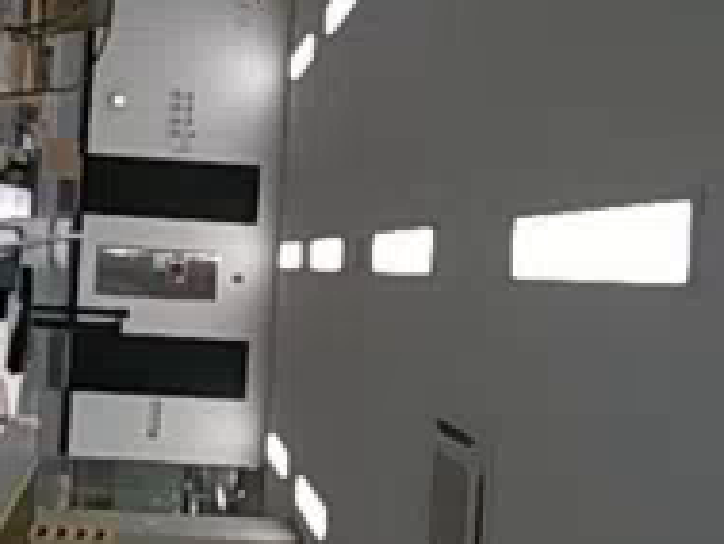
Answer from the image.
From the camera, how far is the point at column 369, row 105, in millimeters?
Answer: 6845
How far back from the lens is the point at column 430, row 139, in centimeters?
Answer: 534.2
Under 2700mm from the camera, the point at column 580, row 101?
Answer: no
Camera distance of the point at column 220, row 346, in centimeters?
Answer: 1021.5
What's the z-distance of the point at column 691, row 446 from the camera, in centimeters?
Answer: 276.1
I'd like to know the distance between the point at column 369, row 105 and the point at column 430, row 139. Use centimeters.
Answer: 163.5
